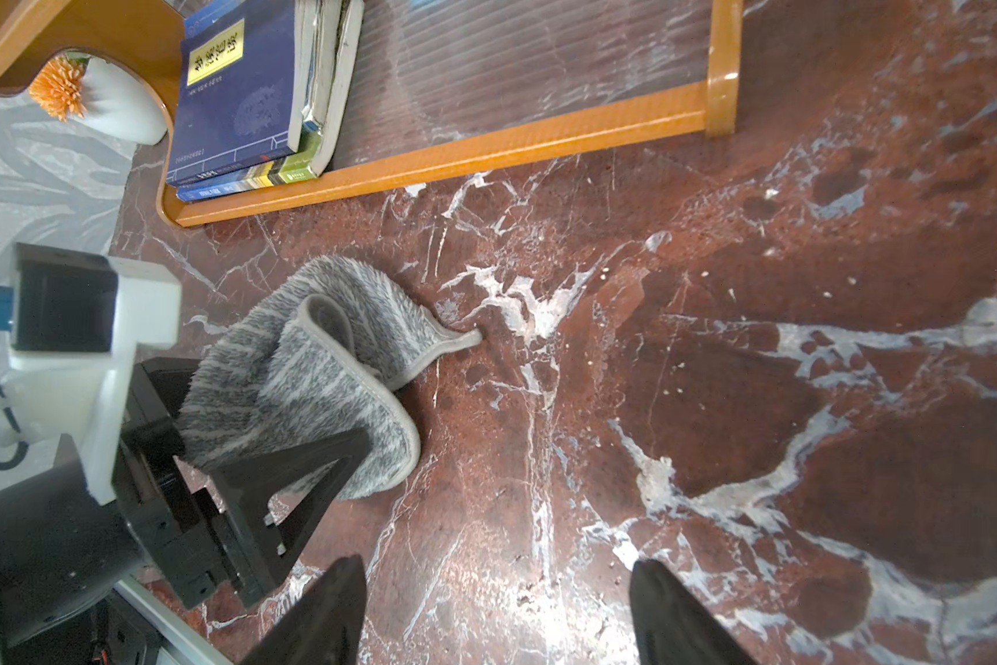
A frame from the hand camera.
1. What's the approach distance from the fingertips to the cloth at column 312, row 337?
[A] 13.8 cm [B] 22.6 cm
[A] 13.8 cm
2. need to line the fingers up with the cloth, which way, left or right?
[A] right [B] left
[B] left
